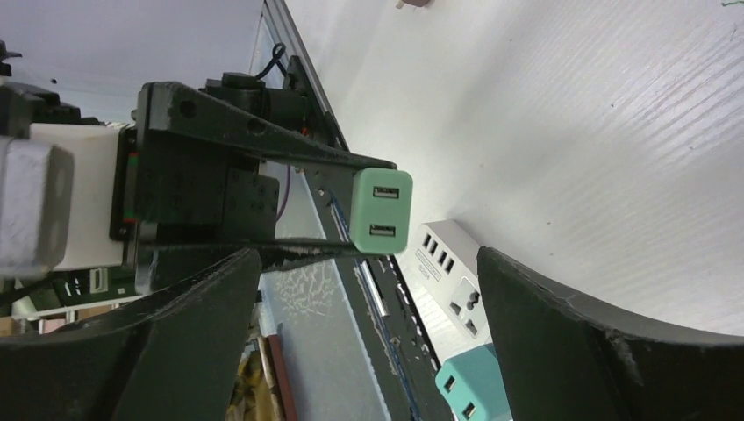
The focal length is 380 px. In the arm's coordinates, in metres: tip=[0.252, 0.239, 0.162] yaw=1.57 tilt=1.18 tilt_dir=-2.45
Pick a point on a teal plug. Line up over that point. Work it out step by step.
Teal plug: at (383, 186)
Spot straight below the gripper: (579, 226)
Gap right in the image ≈ -0.016 m
Gap up in the image ≈ 0.026 m
Image right, in the arm's axes = (cos(yaw), sin(yaw)) = (cos(1.57), sin(1.57)) = (0.001, 1.000)
Image up, in the arm's axes = (-sin(yaw), cos(yaw)) = (-1.000, 0.001)
Move = gap right × image right + gap up × image up = -0.016 × (0.001, 1.000) + 0.026 × (-1.000, 0.001) = (-0.026, -0.016) m
New position = tip + move = (0.252, 0.239) + (-0.026, -0.016) = (0.226, 0.223) m
Length of the move = √((-0.026)² + (-0.016)²) = 0.031 m
Lined up before the move (within 0.02 m)? 0.031 ≥ 0.02, so no
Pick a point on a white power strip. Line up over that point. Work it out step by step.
White power strip: at (442, 249)
Spot straight below the gripper: (579, 226)
Gap right in the image ≈ -0.091 m
Gap up in the image ≈ -0.026 m
Image right, in the arm's axes = (cos(yaw), sin(yaw)) = (cos(1.57), sin(1.57)) = (0.001, 1.000)
Image up, in the arm's axes = (-sin(yaw), cos(yaw)) = (-1.000, 0.001)
Move = gap right × image right + gap up × image up = -0.091 × (0.001, 1.000) + (-0.026) × (-1.000, 0.001) = (0.026, -0.091) m
New position = tip + move = (0.252, 0.239) + (0.026, -0.091) = (0.278, 0.148) m
Length of the move = √(0.026² + (-0.091)²) = 0.095 m
Lined up before the move (within 0.02 m)? 0.095 ≥ 0.02, so no
